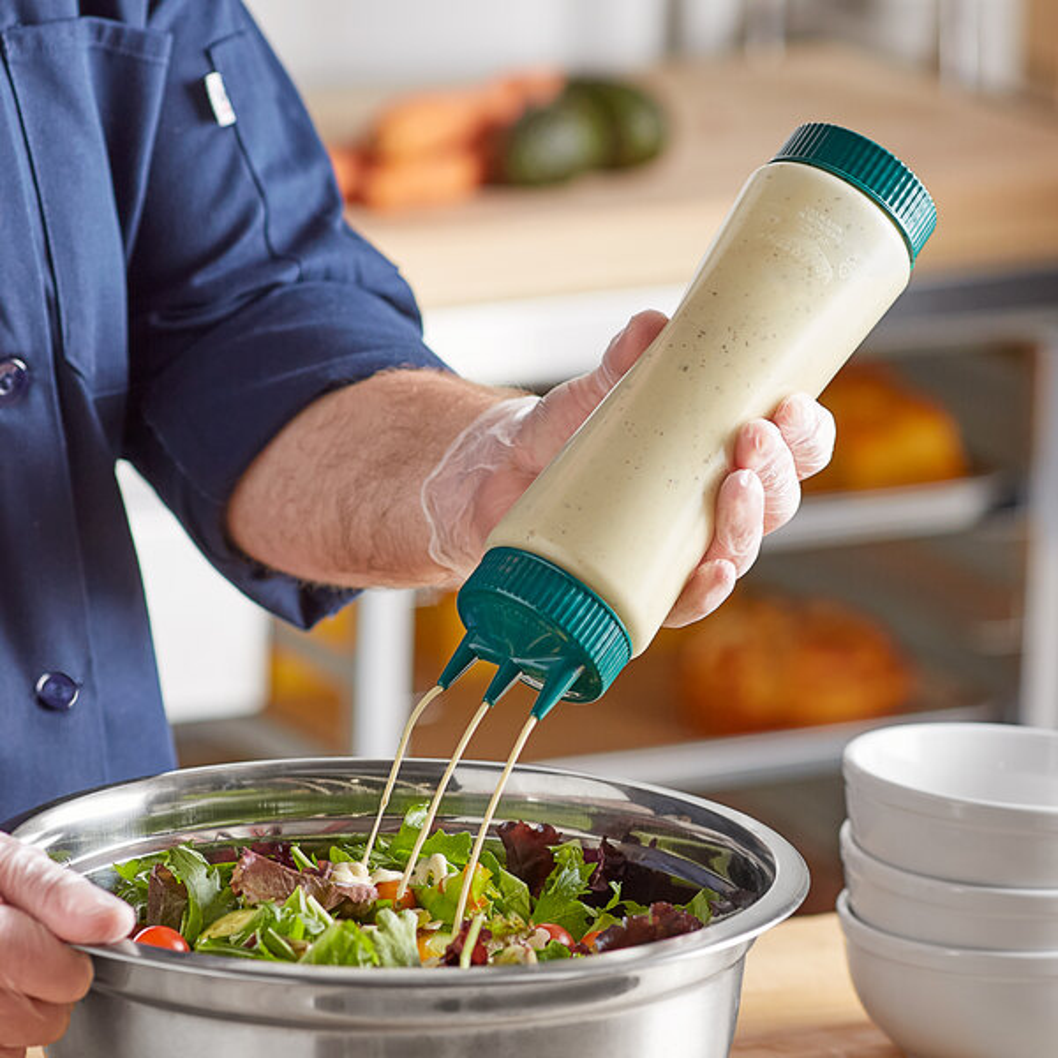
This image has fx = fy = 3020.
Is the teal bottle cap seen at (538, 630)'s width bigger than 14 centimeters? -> No.
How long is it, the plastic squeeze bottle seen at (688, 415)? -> 26.5 centimeters.
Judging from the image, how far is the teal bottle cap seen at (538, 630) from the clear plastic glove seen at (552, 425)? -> 24.8 centimeters.
